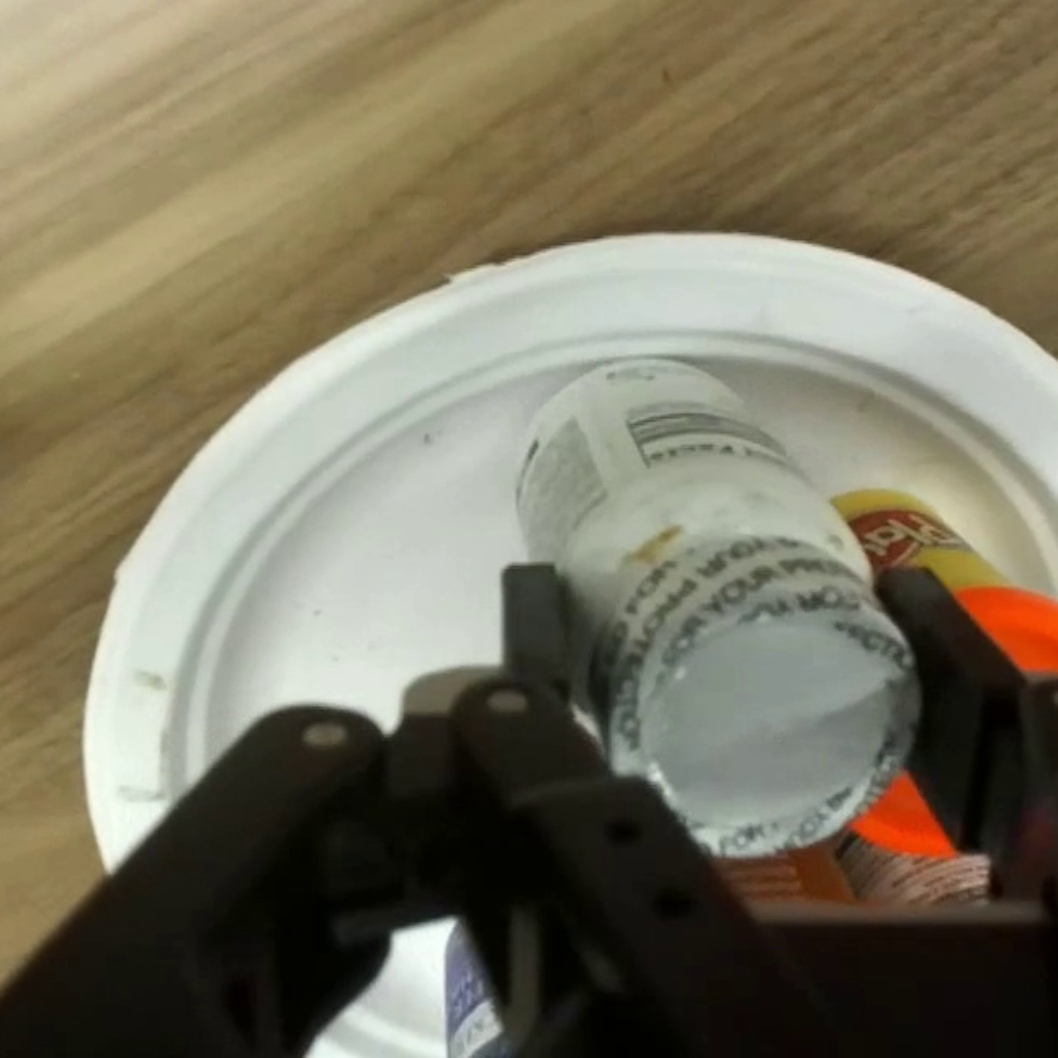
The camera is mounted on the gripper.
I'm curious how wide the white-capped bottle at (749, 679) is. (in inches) 1.5 in
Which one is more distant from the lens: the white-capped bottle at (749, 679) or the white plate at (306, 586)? the white plate
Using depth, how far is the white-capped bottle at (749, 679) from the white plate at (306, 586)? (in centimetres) 10.9 cm
